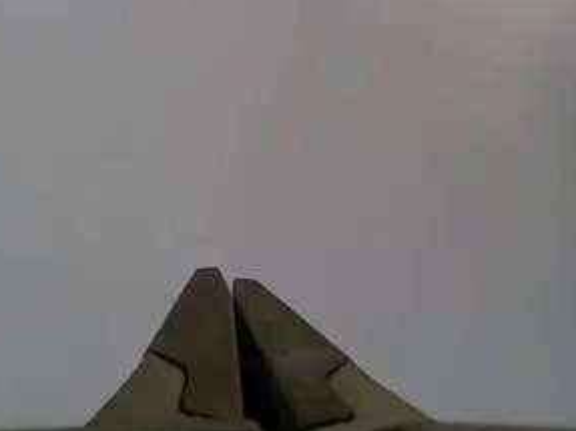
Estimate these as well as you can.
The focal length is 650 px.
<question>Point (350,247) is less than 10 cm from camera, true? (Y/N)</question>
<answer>N</answer>
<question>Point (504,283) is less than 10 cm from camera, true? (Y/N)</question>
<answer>N</answer>
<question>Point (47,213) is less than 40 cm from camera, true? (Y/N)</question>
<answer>Y</answer>
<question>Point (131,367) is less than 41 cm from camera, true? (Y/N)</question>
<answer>Y</answer>
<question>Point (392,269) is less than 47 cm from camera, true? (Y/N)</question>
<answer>Y</answer>
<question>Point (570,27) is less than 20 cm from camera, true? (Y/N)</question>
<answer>N</answer>
